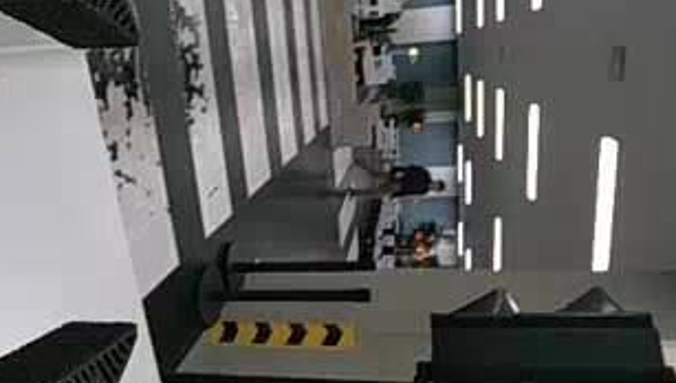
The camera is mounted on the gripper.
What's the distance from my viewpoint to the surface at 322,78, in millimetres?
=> 6173 mm or so.
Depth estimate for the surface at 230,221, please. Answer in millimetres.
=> 2951 mm.
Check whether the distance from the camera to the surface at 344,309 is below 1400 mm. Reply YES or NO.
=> NO.
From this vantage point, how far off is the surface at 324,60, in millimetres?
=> Estimated at 6336 mm.
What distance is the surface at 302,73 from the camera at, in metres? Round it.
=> Approximately 5.03 m.
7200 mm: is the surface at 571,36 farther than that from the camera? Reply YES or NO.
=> NO.
